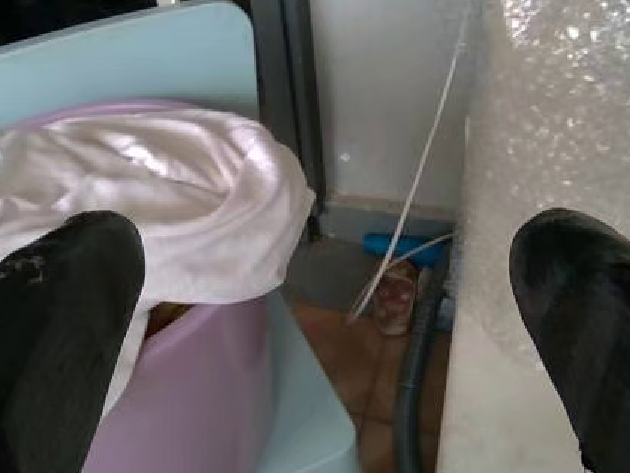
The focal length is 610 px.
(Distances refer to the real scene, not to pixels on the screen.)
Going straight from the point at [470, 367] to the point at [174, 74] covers 0.412 metres.
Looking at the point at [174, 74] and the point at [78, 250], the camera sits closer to the point at [78, 250].
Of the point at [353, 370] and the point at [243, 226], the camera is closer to the point at [243, 226].
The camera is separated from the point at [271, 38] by 0.970 metres.
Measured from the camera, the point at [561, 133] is 0.358 metres away.
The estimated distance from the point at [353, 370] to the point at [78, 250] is 0.984 metres.
